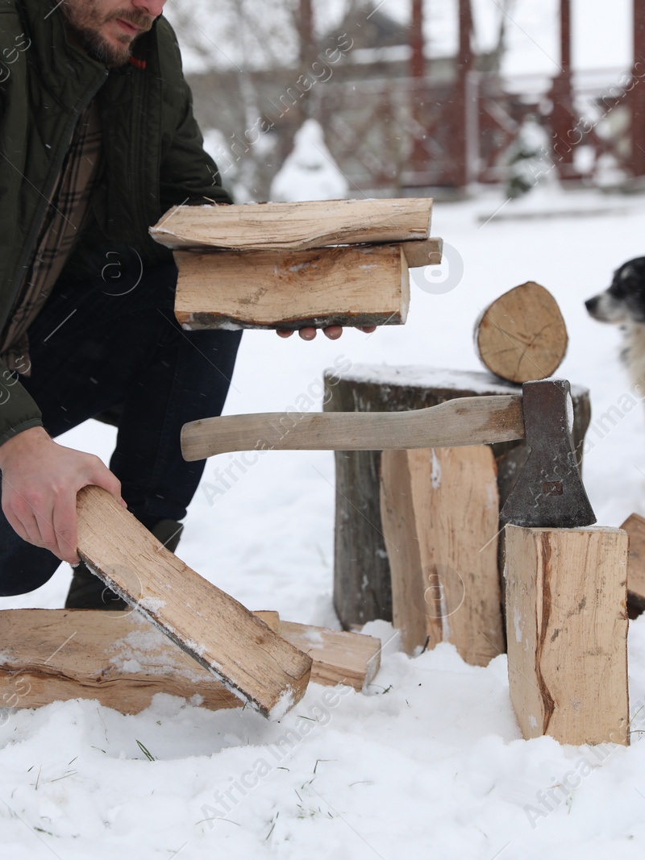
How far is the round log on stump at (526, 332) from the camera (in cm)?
236.9
